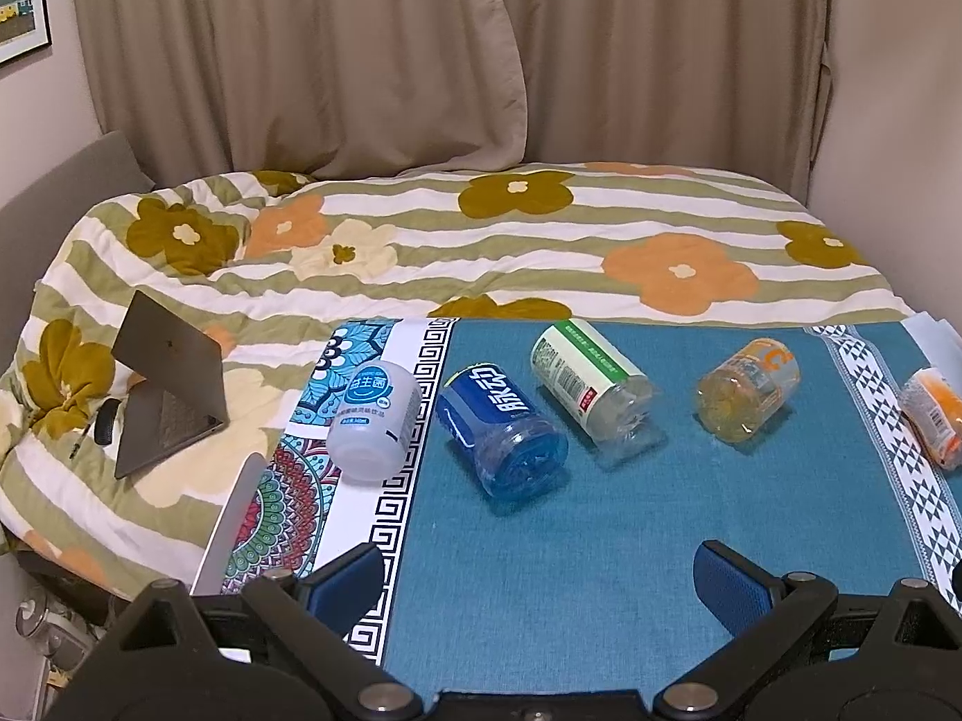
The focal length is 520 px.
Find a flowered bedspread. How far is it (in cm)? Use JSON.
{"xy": [520, 227], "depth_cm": 101.4}
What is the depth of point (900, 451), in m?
0.39
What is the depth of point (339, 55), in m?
1.05
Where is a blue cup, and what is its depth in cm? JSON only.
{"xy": [499, 428], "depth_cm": 33.4}
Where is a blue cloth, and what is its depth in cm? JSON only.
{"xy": [548, 574], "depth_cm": 33.0}
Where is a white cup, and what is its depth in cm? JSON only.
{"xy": [373, 422], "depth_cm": 34.4}
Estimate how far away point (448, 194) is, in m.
1.12
